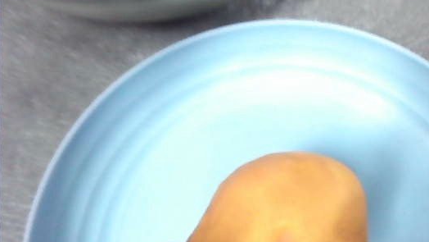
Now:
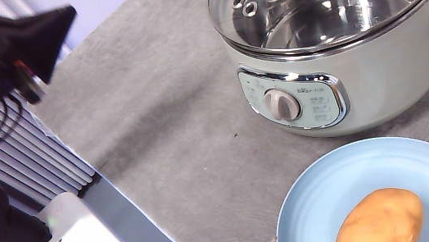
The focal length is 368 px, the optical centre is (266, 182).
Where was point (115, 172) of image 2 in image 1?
out of view
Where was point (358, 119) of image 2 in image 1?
out of view
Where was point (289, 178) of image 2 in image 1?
[67, 123]
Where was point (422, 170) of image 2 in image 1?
[353, 98]
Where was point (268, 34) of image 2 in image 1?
out of view
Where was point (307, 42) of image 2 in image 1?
out of view
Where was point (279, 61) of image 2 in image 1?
out of view
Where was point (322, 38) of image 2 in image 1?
out of view
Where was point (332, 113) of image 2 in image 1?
out of view
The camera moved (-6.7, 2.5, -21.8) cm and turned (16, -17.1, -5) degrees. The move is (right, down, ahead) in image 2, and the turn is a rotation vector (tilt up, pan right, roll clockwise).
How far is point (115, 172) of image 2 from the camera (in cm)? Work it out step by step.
In image 1: out of view, so can't triangulate
Depth by eye: about 53.0 cm
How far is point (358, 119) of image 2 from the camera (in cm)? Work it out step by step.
In image 1: out of view, so can't triangulate
Depth by eye: about 38.0 cm
